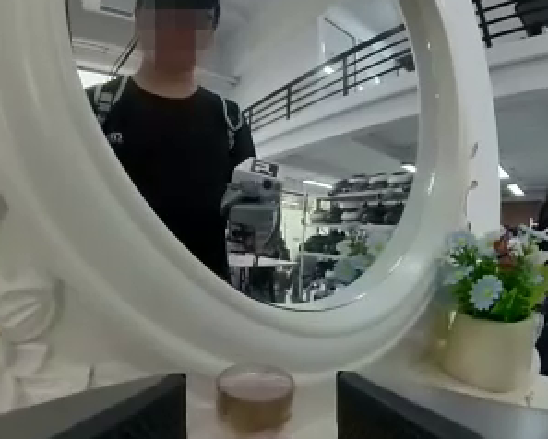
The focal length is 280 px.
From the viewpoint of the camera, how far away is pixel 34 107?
9.3cm

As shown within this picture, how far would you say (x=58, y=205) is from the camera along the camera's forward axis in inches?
3.91

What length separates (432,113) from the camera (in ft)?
1.251

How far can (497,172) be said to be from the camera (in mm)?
721

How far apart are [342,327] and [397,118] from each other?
3.679 metres

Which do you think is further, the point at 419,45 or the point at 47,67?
the point at 419,45

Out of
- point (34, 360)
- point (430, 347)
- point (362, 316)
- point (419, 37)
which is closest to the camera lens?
point (34, 360)

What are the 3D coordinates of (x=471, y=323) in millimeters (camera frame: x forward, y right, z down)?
(262, 223, 115)

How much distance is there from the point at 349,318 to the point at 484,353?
7.47 inches

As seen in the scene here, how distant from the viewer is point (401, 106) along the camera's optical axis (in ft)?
10.530

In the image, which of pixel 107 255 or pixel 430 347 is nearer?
pixel 107 255

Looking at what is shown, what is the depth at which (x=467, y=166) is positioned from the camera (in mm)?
368

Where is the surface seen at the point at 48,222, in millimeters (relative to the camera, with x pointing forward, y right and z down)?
(97, -93, 0)

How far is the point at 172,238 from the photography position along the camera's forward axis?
127mm

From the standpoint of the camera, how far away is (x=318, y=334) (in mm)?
183

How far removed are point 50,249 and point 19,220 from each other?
0.018 m

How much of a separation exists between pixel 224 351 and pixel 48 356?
0.086m

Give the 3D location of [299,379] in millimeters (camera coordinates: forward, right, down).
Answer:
(171, 17, 108)

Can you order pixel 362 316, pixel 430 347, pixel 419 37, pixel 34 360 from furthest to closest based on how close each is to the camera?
1. pixel 419 37
2. pixel 430 347
3. pixel 362 316
4. pixel 34 360

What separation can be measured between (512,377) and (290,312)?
0.291 meters

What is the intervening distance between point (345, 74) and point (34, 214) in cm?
428.2

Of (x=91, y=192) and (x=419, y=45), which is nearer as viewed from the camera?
(x=91, y=192)

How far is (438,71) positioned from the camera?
37.3cm
